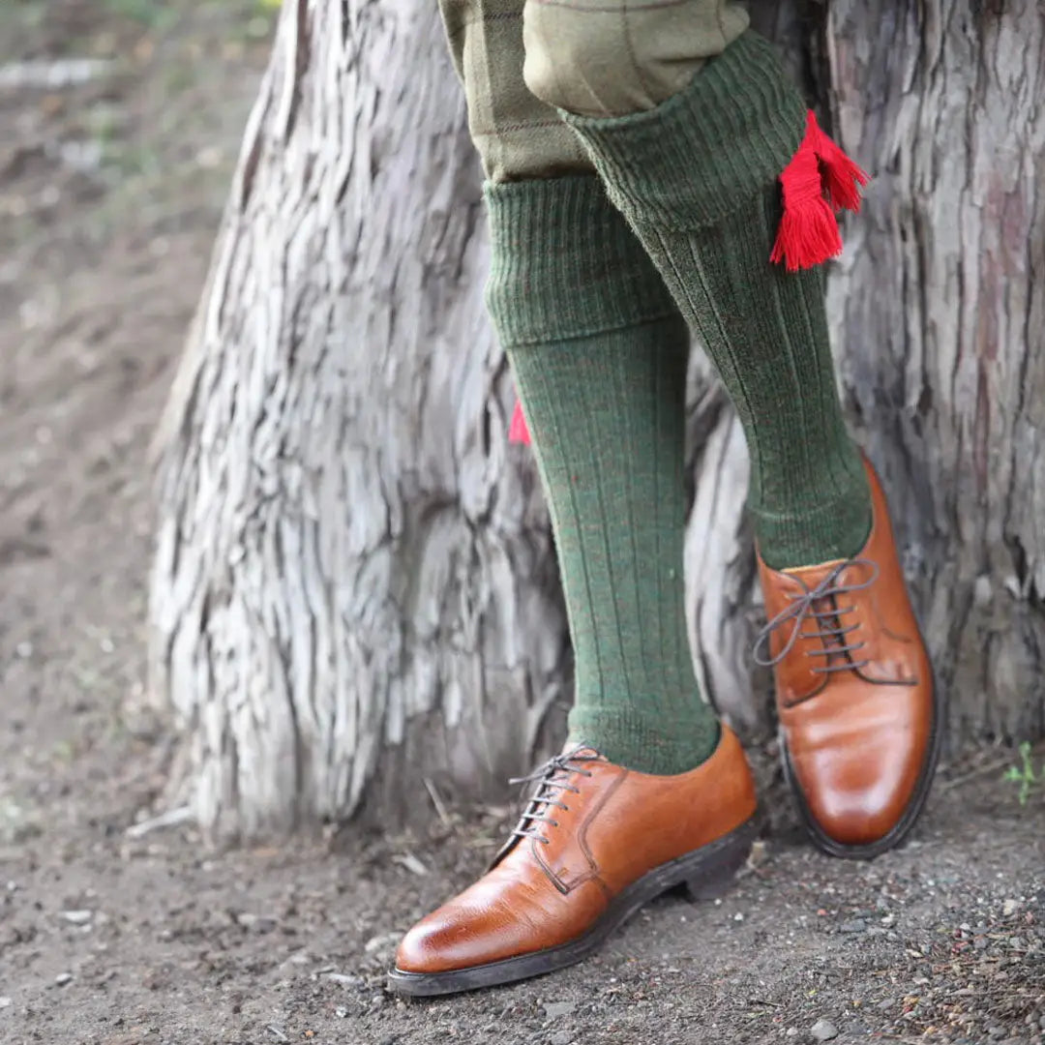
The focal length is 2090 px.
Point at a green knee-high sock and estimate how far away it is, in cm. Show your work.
Location: (603, 456)
Endpoints: (557, 180), (657, 769)
Size in pixels = sqrt((657 - 557)^2 + (769 - 180)^2) = 597 px
Physical size ≈ 42.3 cm
Distance from the camera = focal length * physical size / size in pixels = 2090 * 42.3 / 597 = 148.1 cm
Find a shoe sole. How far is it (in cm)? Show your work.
Location: (664, 877)
Endpoints: (397, 993), (752, 843)
Size in pixels = sqrt((752 - 397)^2 + (993 - 843)^2) = 385 px
Physical size ≈ 27.1 cm
Distance from the camera = focal length * physical size / size in pixels = 2090 * 27.1 / 385 = 147.1 cm
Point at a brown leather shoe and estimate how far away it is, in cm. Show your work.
Location: (852, 693)
Endpoints: (865, 461), (865, 856)
Size in pixels = 856 - 461 = 395 px
Physical size ≈ 28.8 cm
Distance from the camera = focal length * physical size / size in pixels = 2090 * 28.8 / 395 = 152.4 cm
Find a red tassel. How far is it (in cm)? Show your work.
Location: (813, 201)
Endpoints: (796, 271), (827, 137)
Size in pixels = sqrt((827 - 796)^2 + (271 - 137)^2) = 138 px
Physical size ≈ 9.0 cm
Distance from the camera = focal length * physical size / size in pixels = 2090 * 9.0 / 138 = 136.3 cm
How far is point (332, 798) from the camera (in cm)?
176.7
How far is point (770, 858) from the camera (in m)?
1.55
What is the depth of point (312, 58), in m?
1.68
